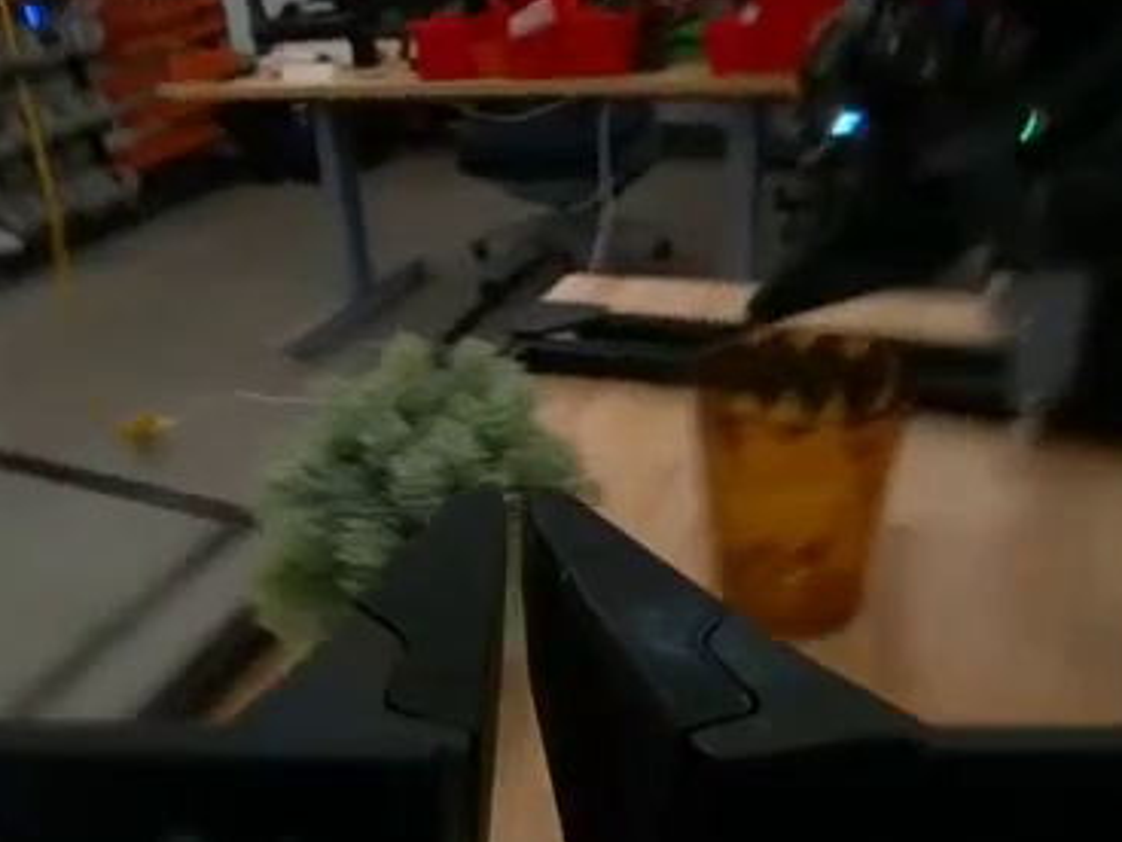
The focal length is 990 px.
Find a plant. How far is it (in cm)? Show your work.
Location: (419, 434)
Opposite edges: (268, 538), (532, 391)
Span in the image = √((532 − 268)² + (538 − 391)²) = 302 px
Physical span ≈ 11.7 cm
Distance = focal length × physical span ÷ span in the image = 990 × 11.7 ÷ 302 = 38.4 cm
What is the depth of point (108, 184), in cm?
437.7
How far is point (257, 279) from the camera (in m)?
3.516
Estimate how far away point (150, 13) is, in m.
4.484
